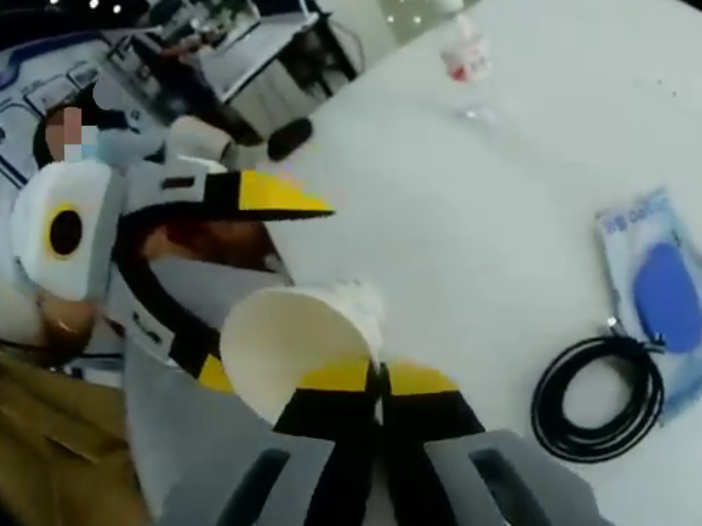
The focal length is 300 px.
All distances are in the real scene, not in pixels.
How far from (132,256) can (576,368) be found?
0.324 metres

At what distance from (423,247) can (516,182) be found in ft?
0.417

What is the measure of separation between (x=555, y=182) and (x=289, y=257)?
1.106 feet

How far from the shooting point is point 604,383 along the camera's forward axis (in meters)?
0.173

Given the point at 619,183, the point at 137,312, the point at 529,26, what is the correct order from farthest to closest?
1. the point at 529,26
2. the point at 619,183
3. the point at 137,312

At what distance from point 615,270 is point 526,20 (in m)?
0.537

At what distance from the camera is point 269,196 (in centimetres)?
11.4

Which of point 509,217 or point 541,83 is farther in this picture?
point 541,83

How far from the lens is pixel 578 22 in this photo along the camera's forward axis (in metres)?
0.318

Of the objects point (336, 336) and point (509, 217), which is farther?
point (509, 217)

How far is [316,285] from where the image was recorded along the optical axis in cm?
35.8

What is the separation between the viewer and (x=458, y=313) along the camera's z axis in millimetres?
267

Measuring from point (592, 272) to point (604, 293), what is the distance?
0.079 ft

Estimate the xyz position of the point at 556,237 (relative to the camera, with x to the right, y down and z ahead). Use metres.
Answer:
(0.197, -0.019, 0.243)

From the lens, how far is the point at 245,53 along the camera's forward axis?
55.1 cm

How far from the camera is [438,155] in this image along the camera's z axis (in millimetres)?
351

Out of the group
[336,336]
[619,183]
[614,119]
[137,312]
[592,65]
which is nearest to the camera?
[336,336]

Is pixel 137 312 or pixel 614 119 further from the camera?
pixel 614 119

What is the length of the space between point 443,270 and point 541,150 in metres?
0.186

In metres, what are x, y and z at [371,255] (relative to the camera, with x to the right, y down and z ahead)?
(0.022, -0.009, 0.339)

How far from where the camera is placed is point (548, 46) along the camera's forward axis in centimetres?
33.2

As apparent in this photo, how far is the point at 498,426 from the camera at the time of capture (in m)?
0.208

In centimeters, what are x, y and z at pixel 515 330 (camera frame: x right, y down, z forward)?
(14.2, 6.3, 23.4)
